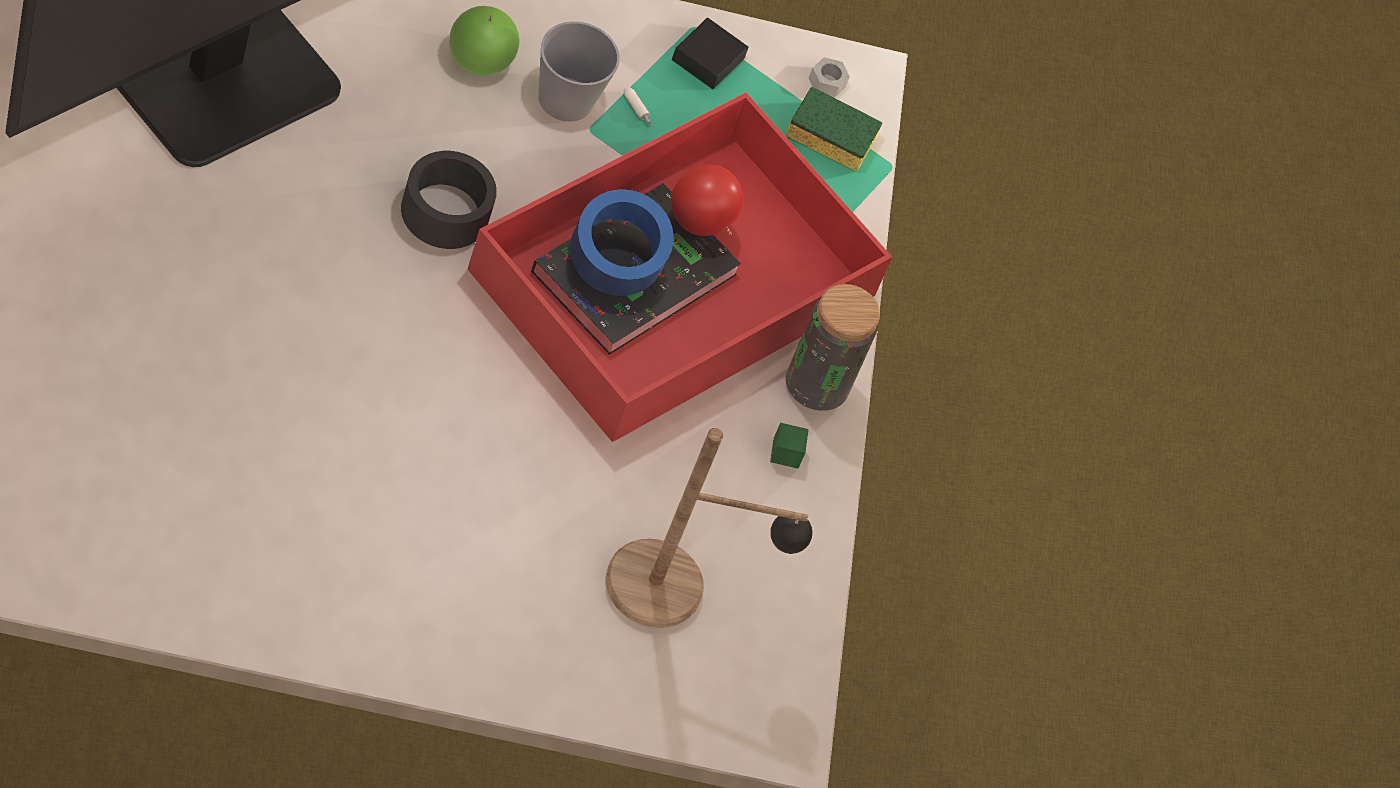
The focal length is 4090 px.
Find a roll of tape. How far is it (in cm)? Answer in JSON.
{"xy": [458, 177], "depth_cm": 449.5}
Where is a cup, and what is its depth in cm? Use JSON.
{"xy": [575, 69], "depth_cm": 461.6}
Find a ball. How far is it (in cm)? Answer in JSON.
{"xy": [790, 534], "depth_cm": 412.7}
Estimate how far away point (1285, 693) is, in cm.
530.9
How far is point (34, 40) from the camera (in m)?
4.18
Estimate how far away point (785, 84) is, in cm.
469.7
